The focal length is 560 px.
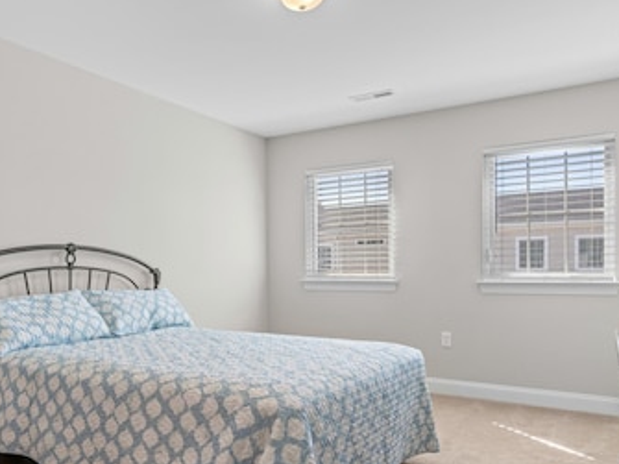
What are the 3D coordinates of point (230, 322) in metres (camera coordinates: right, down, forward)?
(-0.74, 0.83, 5.02)

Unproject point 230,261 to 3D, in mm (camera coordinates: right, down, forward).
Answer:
(-740, 275, 5068)

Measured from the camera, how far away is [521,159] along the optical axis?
465cm

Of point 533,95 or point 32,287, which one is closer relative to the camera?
point 32,287

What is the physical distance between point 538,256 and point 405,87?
1.63 m

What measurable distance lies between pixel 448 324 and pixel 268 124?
91.9 inches

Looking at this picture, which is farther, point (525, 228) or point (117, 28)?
point (525, 228)

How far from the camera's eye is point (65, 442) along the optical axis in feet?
7.41

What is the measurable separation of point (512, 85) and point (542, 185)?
2.58ft

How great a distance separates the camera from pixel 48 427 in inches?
91.1

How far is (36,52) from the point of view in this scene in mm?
3353

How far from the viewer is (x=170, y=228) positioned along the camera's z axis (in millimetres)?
4391

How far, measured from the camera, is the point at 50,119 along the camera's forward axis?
344 centimetres

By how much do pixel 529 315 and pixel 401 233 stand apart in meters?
1.18

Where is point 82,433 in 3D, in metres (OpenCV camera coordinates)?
(-0.96, 0.85, 2.21)

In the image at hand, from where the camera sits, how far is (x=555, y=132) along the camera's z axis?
14.8 ft

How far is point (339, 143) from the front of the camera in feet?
17.5

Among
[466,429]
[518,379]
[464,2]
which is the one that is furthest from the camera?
[518,379]

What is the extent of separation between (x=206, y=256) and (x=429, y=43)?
7.88ft

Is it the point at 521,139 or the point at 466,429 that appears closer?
the point at 466,429

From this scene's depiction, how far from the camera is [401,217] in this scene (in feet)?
16.4

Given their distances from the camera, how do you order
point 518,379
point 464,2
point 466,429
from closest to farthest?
1. point 464,2
2. point 466,429
3. point 518,379

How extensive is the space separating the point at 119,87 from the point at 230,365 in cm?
246
